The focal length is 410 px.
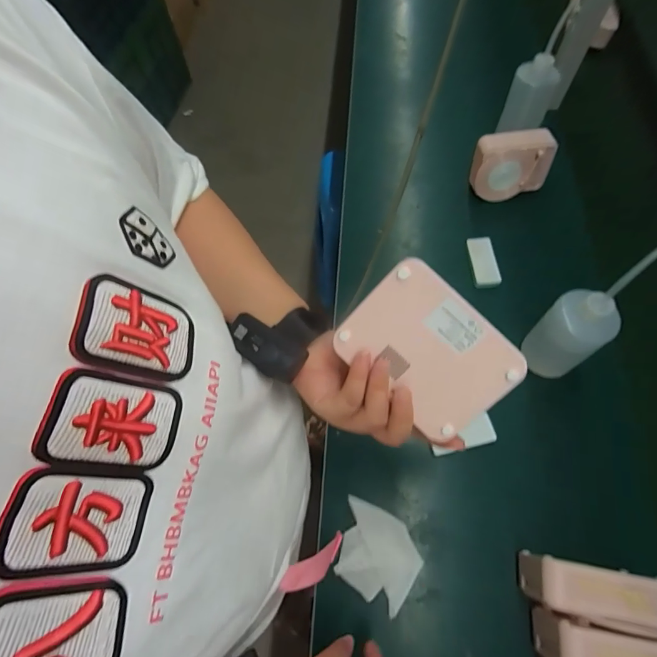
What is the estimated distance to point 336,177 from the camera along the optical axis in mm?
1193

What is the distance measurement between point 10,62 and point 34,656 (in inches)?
8.95

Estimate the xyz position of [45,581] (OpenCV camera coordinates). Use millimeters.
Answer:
(-109, 98, 157)

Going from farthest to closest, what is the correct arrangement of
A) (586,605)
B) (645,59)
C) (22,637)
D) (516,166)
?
1. (645,59)
2. (516,166)
3. (586,605)
4. (22,637)

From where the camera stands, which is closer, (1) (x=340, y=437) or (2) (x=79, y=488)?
(2) (x=79, y=488)

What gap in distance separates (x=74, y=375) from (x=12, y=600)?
82mm

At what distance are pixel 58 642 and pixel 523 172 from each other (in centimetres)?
79.6

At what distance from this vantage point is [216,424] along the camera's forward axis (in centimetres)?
21.7

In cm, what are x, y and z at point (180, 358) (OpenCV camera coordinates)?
(-7.3, 1.5, 20.1)

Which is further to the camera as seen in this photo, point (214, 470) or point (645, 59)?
point (645, 59)

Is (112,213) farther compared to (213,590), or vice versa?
(213,590)

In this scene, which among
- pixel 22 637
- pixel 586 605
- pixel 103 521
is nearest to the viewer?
pixel 22 637

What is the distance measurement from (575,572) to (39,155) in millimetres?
561

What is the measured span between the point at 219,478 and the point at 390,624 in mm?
416

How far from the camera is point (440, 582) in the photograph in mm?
515

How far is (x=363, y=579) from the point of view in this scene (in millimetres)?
513

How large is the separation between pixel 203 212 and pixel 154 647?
320 millimetres

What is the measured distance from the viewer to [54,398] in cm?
15.7

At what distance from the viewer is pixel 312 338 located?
1.197ft

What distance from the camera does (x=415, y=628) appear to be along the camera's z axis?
1.635 feet

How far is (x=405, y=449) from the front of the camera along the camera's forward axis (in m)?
0.576

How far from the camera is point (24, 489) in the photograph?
0.155 metres

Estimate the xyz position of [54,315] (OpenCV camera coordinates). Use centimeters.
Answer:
(-10.6, -0.5, 15.8)
